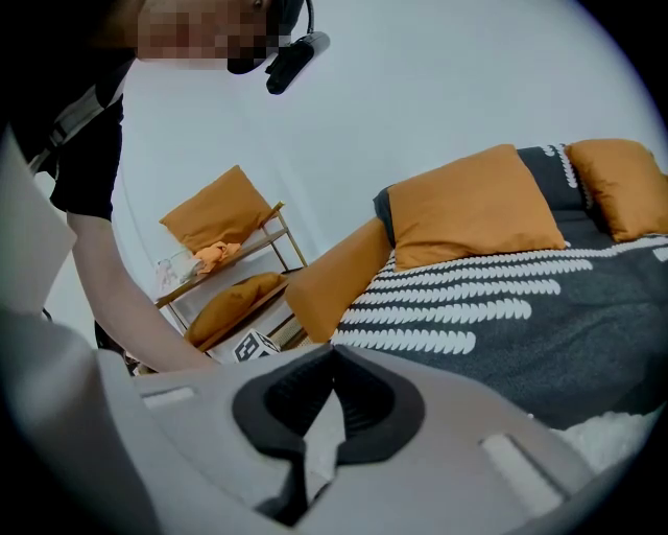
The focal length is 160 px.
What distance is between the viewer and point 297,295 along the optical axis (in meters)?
0.377

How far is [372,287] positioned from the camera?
485 millimetres

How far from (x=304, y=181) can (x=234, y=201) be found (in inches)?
17.91

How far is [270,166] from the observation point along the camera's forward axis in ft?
3.249

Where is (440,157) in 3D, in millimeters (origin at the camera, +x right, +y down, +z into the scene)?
(455, -472, 527)

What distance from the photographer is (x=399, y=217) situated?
1.795 feet

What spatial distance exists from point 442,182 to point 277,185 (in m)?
1.027

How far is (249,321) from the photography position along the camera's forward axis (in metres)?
0.601

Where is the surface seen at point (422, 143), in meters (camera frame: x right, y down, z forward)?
(0.379, -0.540, 0.539)

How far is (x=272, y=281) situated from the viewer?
0.674 metres

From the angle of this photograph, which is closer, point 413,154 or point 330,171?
point 413,154

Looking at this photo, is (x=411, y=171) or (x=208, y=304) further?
(x=411, y=171)

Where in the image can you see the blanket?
[523,304]

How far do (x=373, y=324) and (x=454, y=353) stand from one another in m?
0.182

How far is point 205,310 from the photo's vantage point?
1.618ft

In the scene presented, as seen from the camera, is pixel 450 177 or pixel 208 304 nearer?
pixel 450 177

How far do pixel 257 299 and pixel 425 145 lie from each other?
3.256ft

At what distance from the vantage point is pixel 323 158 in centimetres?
81.1
